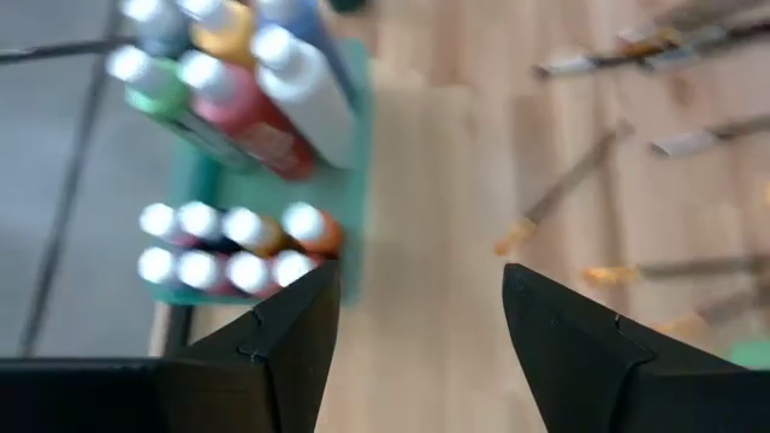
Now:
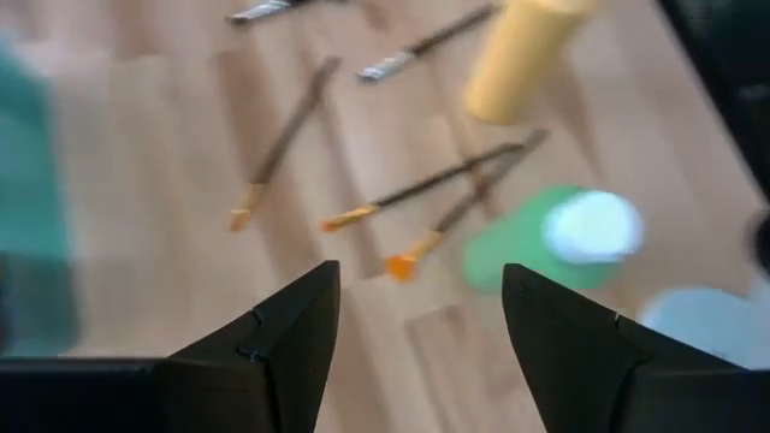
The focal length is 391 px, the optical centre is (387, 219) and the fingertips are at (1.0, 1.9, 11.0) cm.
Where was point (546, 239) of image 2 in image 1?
out of view
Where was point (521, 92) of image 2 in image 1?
out of view
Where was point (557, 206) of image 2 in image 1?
out of view
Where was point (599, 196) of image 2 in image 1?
out of view
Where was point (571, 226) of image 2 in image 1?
out of view
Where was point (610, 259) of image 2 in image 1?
out of view
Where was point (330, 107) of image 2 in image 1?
[613, 169]
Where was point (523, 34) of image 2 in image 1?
out of view
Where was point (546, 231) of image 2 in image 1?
out of view
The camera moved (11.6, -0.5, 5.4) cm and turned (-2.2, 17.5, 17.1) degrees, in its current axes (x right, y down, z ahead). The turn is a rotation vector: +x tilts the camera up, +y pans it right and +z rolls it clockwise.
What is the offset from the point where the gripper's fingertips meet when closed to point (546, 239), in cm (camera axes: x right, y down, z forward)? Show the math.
Same point in image 1: out of view, so can't triangulate
Depth: about 17.1 cm
Right of the camera = (x - centre x) * depth / focal length = (546 - 387) * 17.1 / 391 = 7.0 cm
Down from the camera = (y - centre y) * depth / focal length = (239 - 219) * 17.1 / 391 = 0.9 cm
From the fingertips = (right, down, depth) - fingertips = (7.0, 0.9, 17.1) - (1.0, 1.9, 11.0) = (6.0, -1.0, 6.1) cm
Between the fingers? no
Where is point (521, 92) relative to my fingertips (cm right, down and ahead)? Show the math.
Same point in image 1: out of view, so can't triangulate
Depth: about 28.1 cm
Right of the camera: about 9.7 cm
Down from the camera: about -9.3 cm
From the fingertips = (right, down, depth) - fingertips = (9.7, -9.3, 28.1) - (1.0, 1.9, 11.0) = (8.7, -11.2, 17.1) cm
Between the fingers? no
